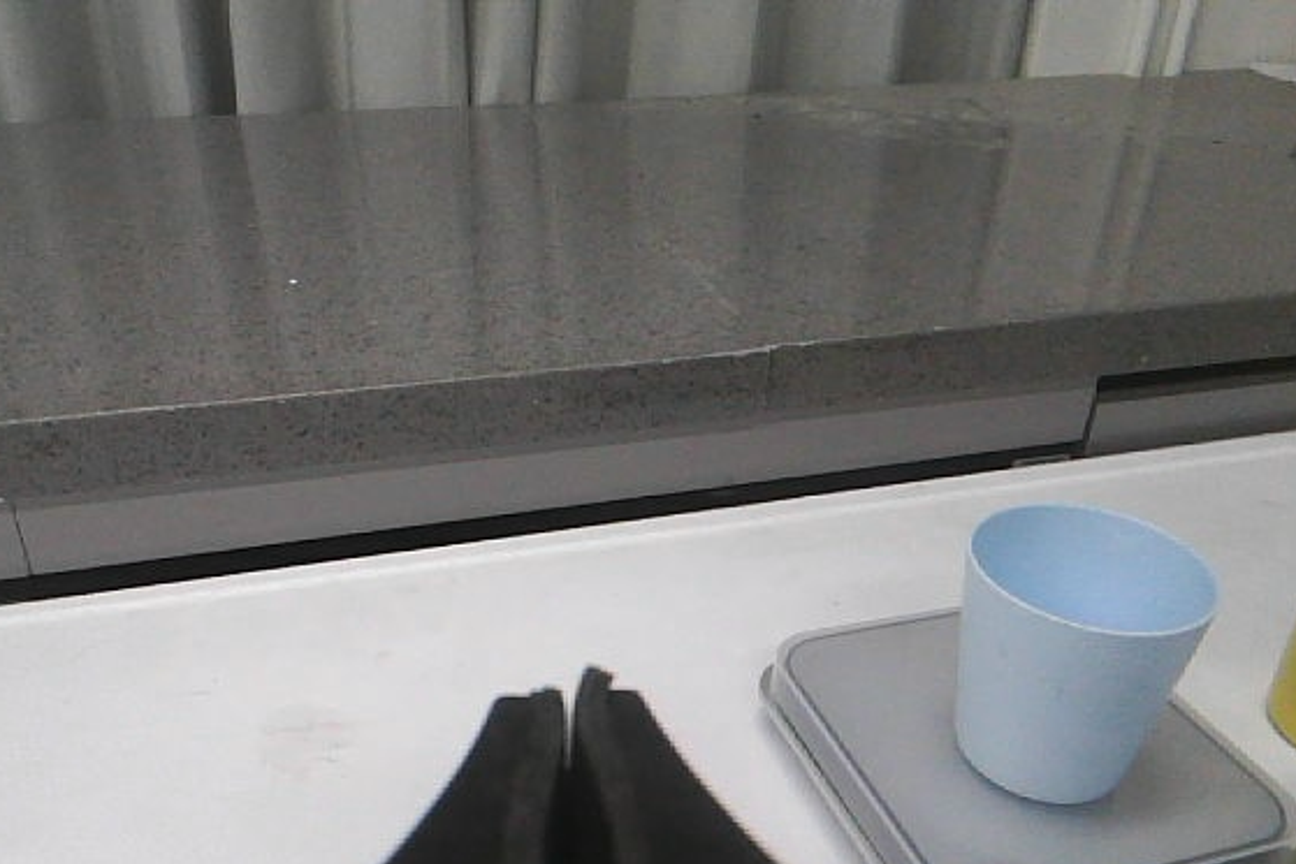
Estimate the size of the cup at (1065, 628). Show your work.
Physical size ≈ 10.1 cm
Endpoints: (990, 780), (1123, 515)
Apparent size = sqrt((1123 - 990)^2 + (780 - 515)^2) = 297 px
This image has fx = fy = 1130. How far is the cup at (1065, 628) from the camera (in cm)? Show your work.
Distance = focal length * physical size / apparent size = 1130 * 10.1 / 297 = 38.4 cm
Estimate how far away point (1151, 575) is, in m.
0.382
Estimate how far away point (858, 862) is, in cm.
41.4
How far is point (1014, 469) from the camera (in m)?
0.674
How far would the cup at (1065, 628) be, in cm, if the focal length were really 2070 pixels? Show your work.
Distance = focal length * physical size / apparent size = 2070 * 10.1 / 297 = 70.4 cm
